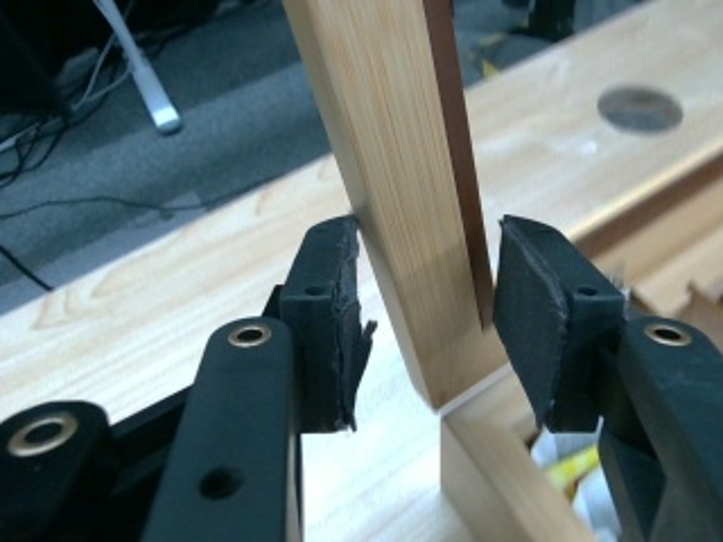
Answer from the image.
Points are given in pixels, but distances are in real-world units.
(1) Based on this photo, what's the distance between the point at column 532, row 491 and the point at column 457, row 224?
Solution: 6.4 cm or so.
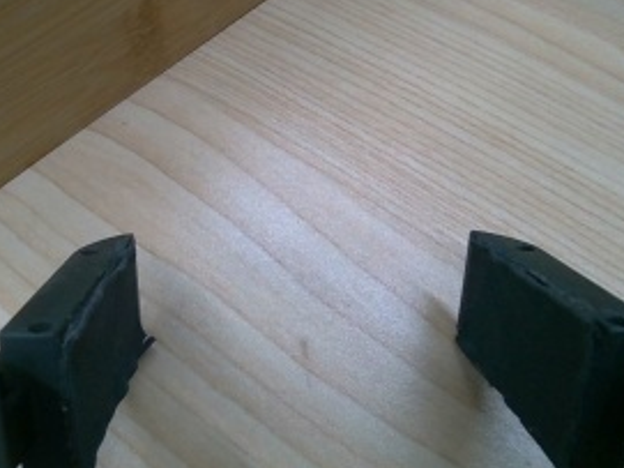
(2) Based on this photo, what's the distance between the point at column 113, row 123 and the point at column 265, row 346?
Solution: 7.3 cm or so.
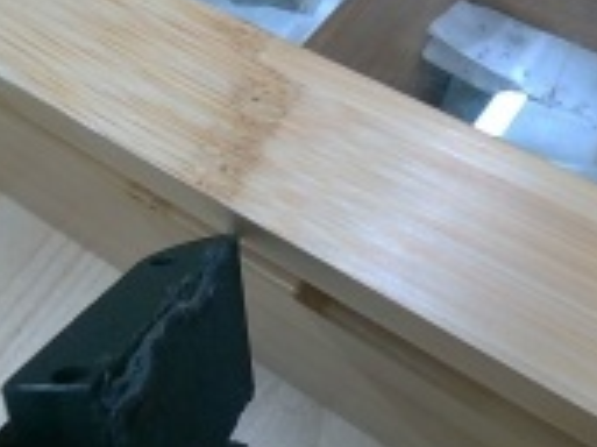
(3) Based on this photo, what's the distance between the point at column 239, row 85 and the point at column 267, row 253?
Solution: 2.1 cm or so.
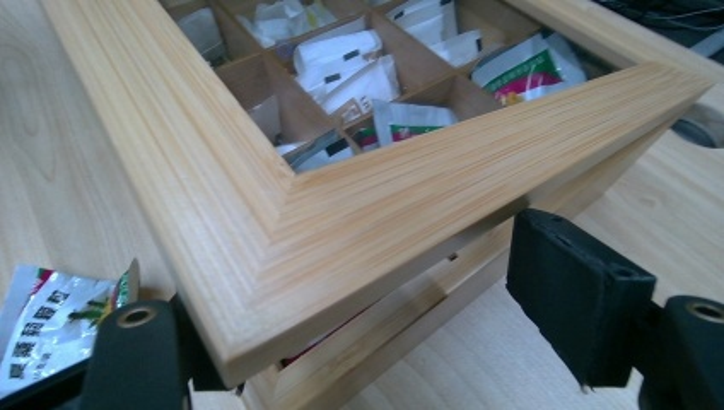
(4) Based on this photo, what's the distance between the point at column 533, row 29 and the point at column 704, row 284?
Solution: 17.0 cm or so.
